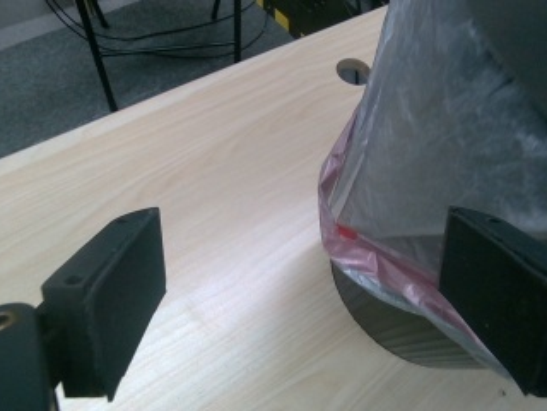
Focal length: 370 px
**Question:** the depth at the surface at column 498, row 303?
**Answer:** About 3.1 inches from the camera.

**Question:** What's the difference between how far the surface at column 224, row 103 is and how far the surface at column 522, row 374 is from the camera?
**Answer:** Just about 14.6 inches.

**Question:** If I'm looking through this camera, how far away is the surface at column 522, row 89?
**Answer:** Somewhere near 4.1 inches.

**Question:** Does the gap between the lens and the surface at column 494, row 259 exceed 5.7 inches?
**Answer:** No

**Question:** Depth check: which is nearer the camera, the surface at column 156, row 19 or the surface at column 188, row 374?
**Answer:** The surface at column 188, row 374 is nearer the lens.

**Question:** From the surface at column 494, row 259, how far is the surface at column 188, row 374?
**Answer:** Roughly 11.1 inches.

